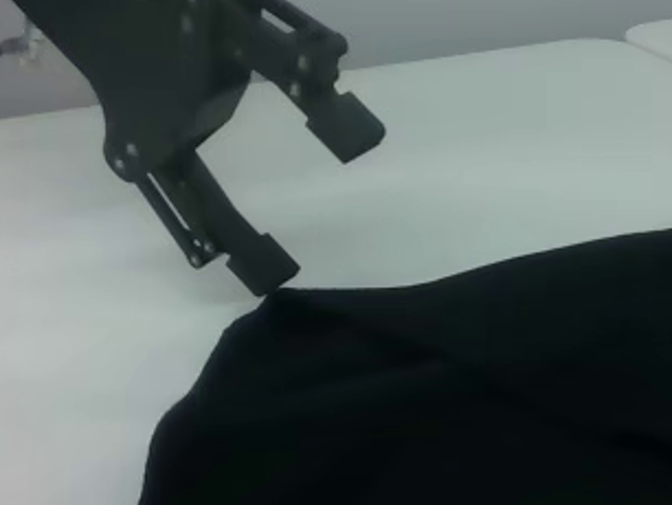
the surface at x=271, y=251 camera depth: 49.6 cm.
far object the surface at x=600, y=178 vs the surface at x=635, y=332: The surface at x=600, y=178.
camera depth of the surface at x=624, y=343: 45.2 cm.
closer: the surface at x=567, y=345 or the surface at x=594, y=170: The surface at x=567, y=345.
